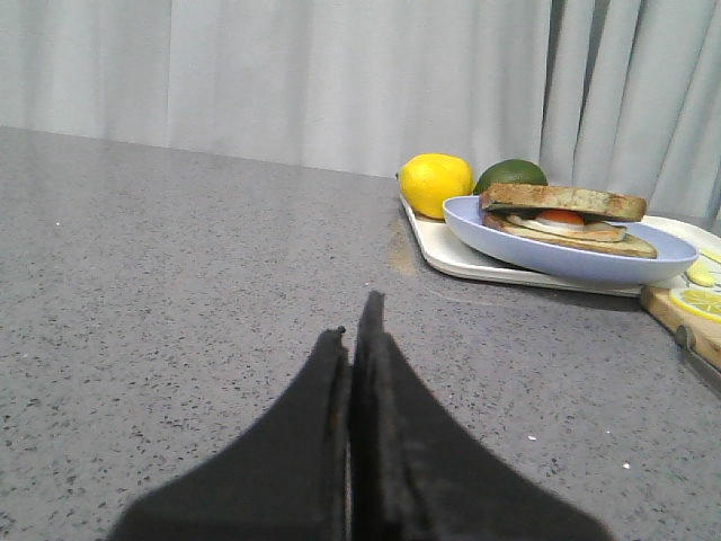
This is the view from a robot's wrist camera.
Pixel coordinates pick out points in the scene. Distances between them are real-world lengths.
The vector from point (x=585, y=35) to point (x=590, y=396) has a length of 58.1 cm.
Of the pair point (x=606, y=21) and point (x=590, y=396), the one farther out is point (x=606, y=21).
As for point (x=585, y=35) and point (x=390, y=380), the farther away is point (x=585, y=35).
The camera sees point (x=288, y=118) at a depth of 75.7 cm.
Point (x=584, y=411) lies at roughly 29.5 cm from the camera.
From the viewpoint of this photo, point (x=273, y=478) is 6.4 cm away.
